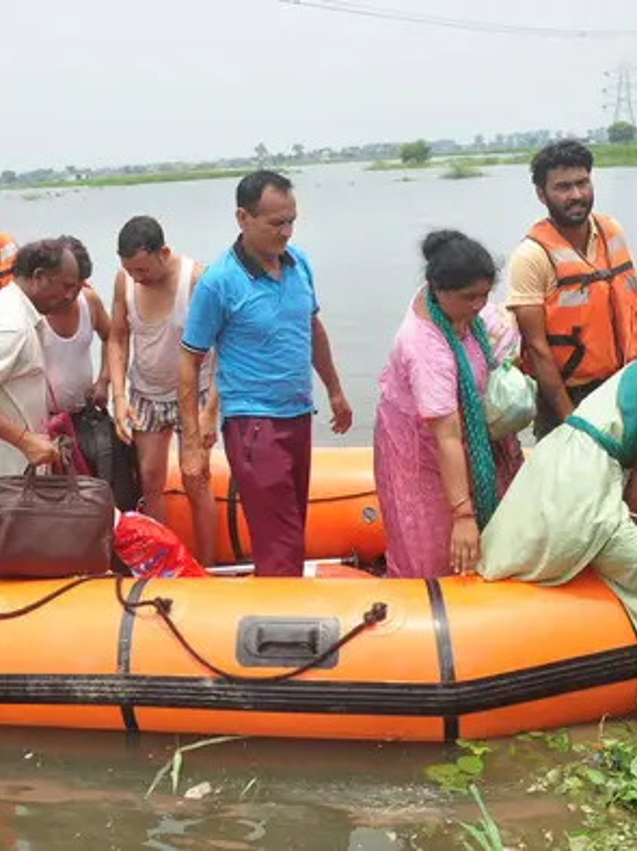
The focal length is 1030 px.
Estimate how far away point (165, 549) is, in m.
3.891
